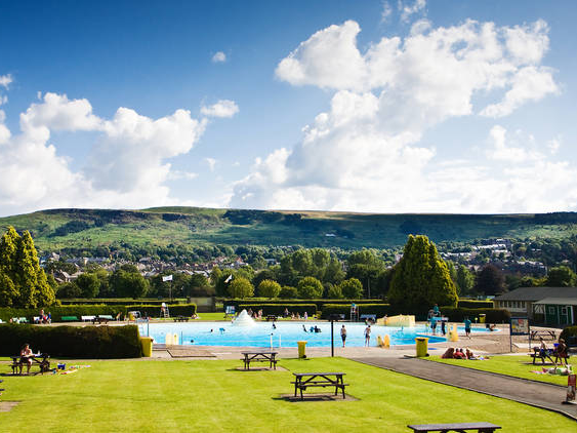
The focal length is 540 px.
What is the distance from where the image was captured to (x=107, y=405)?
1555cm

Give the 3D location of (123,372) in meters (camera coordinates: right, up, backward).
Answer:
(-7.00, -6.63, -22.58)

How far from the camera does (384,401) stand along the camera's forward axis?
16.8m

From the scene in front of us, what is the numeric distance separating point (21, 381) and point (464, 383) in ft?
55.1

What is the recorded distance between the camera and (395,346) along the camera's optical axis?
36.4m

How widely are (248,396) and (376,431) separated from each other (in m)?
5.56

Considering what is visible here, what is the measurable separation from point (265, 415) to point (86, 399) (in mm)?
6009

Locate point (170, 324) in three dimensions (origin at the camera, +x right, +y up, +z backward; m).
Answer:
(-12.96, -11.88, -58.81)

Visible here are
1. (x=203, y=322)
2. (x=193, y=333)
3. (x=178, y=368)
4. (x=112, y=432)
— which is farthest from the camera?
(x=203, y=322)

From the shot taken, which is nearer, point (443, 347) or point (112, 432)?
point (112, 432)

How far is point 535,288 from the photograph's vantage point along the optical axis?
230 ft

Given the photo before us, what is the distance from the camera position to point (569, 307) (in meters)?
56.3

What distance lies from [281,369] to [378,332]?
102 ft

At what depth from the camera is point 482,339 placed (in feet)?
134

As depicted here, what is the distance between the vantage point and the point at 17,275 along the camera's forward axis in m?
52.2

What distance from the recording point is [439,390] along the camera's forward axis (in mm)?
18997

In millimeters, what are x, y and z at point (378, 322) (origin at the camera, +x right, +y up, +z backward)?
(10015, -11849, -61238)

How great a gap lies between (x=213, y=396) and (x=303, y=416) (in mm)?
3910

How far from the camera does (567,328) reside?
34664 millimetres

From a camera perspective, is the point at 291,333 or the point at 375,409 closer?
the point at 375,409

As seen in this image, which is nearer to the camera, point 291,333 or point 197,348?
point 197,348

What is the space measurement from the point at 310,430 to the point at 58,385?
11.0 metres

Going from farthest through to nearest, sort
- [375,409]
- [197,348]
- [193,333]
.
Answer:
[193,333]
[197,348]
[375,409]
